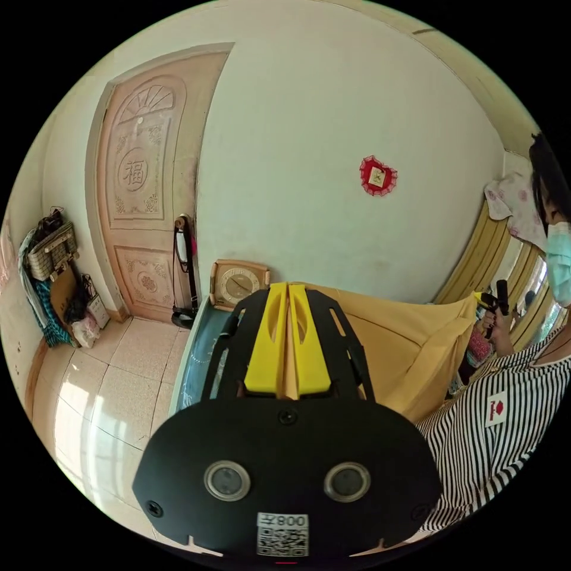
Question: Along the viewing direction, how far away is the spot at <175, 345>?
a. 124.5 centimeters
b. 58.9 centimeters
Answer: a

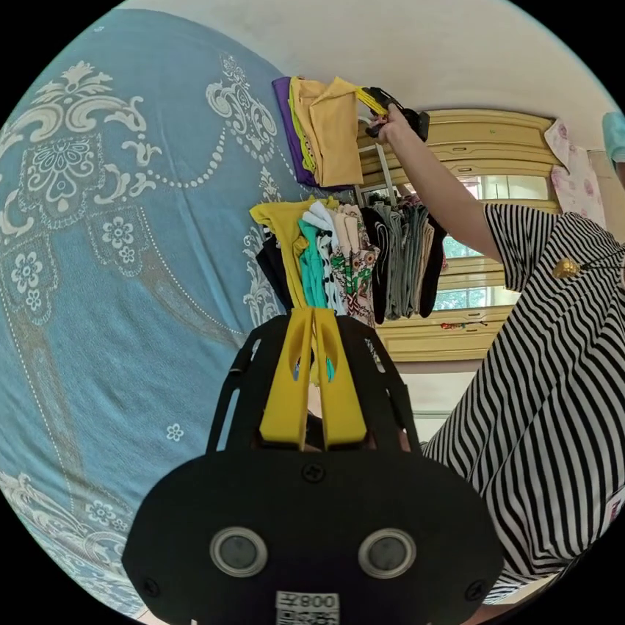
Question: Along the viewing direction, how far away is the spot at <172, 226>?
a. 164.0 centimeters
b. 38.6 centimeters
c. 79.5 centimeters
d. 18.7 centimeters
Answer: d

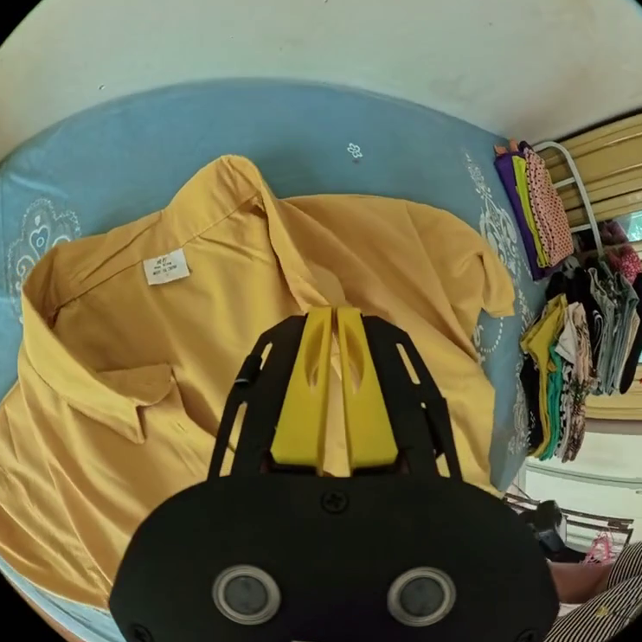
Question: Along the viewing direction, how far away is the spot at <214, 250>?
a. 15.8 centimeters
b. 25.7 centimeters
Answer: a

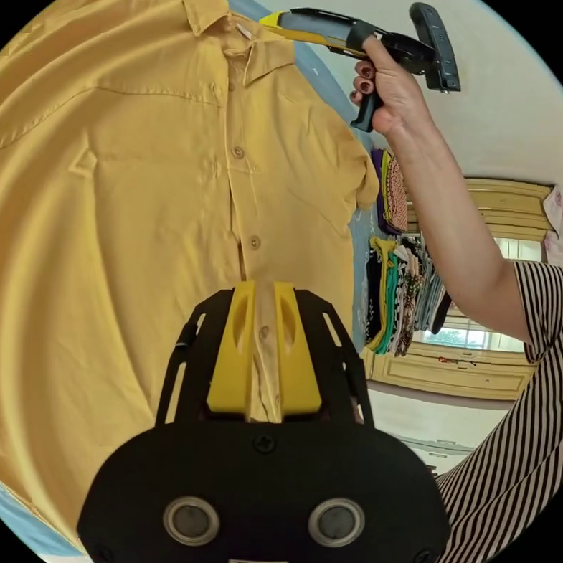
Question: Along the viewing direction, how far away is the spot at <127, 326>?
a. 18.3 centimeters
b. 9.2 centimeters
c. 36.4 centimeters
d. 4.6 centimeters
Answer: b

